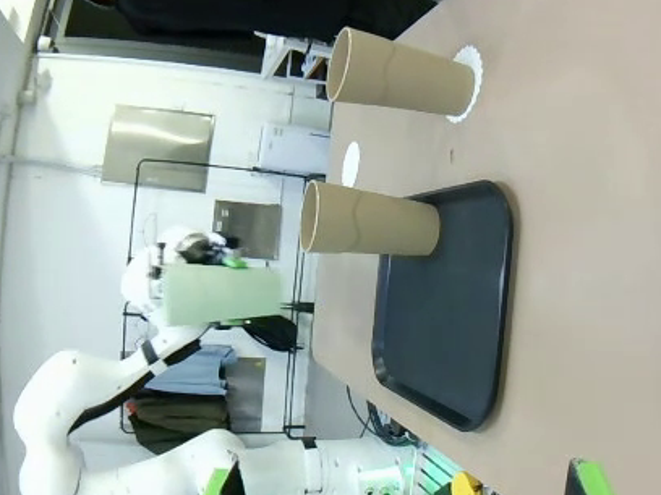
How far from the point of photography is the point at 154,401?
4.08m

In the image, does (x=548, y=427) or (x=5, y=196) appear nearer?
(x=548, y=427)

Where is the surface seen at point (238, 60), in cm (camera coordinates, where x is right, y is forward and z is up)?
(-75.1, 455.9, 151.0)

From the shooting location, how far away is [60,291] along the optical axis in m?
4.09

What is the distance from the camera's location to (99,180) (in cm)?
421.7

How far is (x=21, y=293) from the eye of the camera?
401.7 cm

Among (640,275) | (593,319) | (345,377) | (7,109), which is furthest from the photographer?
(7,109)

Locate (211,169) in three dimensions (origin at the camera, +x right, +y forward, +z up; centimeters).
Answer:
(-91.3, 443.1, 60.9)

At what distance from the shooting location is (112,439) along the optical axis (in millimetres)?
4175

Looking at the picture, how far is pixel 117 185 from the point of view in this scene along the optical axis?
4.25 metres

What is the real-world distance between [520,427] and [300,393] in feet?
13.86

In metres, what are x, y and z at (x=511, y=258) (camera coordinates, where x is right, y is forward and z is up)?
(0.174, 0.550, -0.008)

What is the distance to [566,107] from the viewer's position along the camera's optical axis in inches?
19.19

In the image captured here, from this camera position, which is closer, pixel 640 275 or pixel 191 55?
pixel 640 275

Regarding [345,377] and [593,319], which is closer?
[593,319]

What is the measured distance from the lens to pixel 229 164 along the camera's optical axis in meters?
4.46

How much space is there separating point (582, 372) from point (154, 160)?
4259mm

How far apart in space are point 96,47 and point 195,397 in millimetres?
2830

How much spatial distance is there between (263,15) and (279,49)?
1150 mm

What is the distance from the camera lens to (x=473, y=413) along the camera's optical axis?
57.9 cm

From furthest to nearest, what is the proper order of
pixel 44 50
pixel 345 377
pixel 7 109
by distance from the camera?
pixel 44 50
pixel 7 109
pixel 345 377

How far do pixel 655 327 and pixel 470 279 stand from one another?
271mm

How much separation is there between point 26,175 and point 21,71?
2.643 ft
